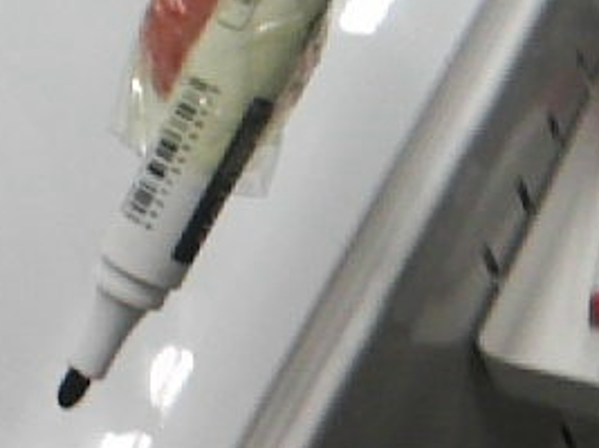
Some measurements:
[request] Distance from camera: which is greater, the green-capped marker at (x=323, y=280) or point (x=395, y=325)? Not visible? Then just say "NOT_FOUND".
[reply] NOT_FOUND
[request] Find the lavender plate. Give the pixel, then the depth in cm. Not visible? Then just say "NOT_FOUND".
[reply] NOT_FOUND
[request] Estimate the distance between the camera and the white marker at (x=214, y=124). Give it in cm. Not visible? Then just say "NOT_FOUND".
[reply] Roughly 17.0cm.
